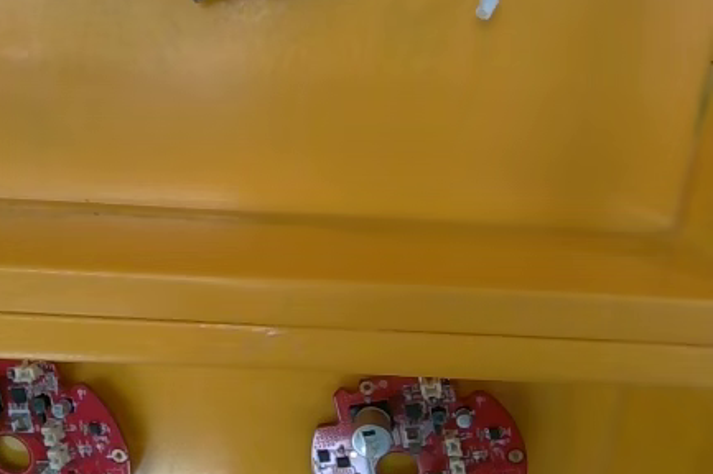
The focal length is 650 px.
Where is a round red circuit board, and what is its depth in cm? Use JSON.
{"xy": [417, 471], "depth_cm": 28.4}
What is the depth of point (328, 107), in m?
0.24
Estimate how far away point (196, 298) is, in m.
0.20
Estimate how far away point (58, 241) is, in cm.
21.7
